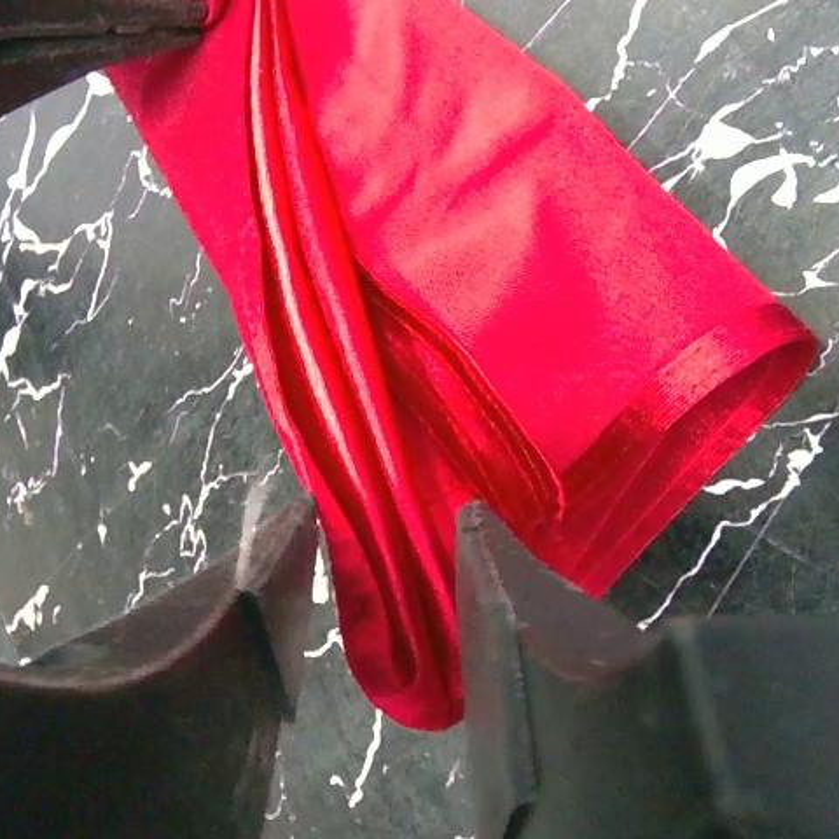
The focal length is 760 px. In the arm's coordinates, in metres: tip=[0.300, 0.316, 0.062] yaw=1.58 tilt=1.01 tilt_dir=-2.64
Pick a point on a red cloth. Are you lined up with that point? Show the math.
Red cloth: at (525, 353)
Going straight down, the gripper lands at: (399, 513)
Gap right in the image ≈ 0.018 m
Gap up in the image ≈ 0.033 m
Image right, in the arm's axes = (cos(yaw), sin(yaw)) = (cos(1.58), sin(1.58)) = (-0.009, 1.000)
Image up, in the arm's axes = (-sin(yaw), cos(yaw)) = (-1.000, -0.009)
Move = gap right · image right + gap up · image up = 0.018 · (-0.009, 1.000) + 0.033 · (-1.000, -0.009) = (-0.033, 0.018) m
Goal = tip + move = (0.300, 0.316) + (-0.033, 0.018) = (0.267, 0.334) m
Distance to move = √((-0.033)² + 0.018²) = 0.038 m
Lined up (within 0.02 m)? 0.038 ≥ 0.02, so no
